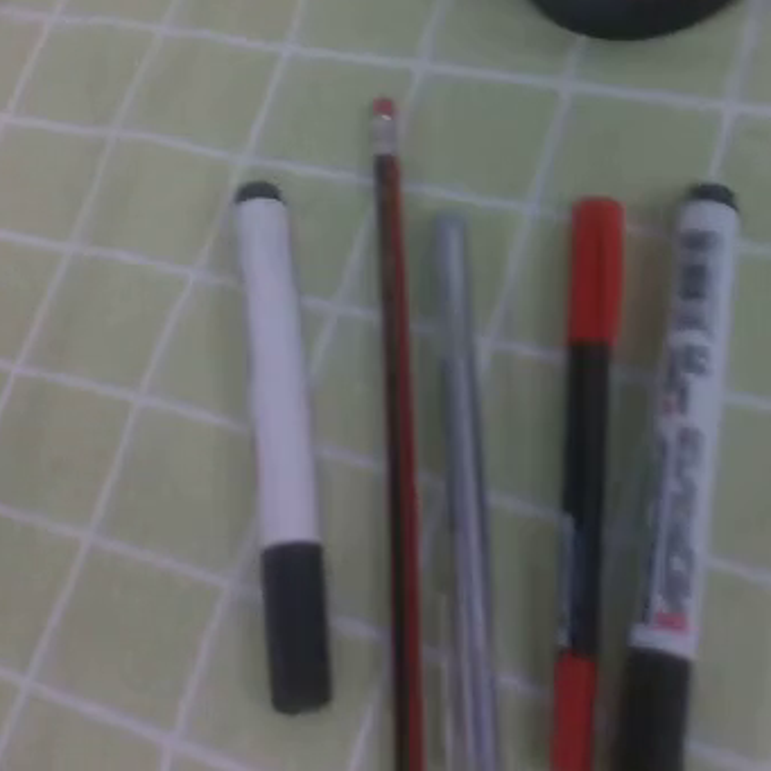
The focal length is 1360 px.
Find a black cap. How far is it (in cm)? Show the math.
Pixel: (295, 584)
Opposite edges: (290, 543), (302, 710)
Size in pixels = sqrt((302 - 290)^2 + (710 - 543)^2) = 167 px
True size: about 3.9 cm
Distance from the camera = focal length * true size / size in pixels = 1360 * 3.9 / 167 = 31.8 cm
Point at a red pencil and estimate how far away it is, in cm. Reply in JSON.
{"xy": [385, 114], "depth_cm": 40.7}
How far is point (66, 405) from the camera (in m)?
0.403
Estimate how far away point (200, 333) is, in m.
0.399
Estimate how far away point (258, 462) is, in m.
0.358
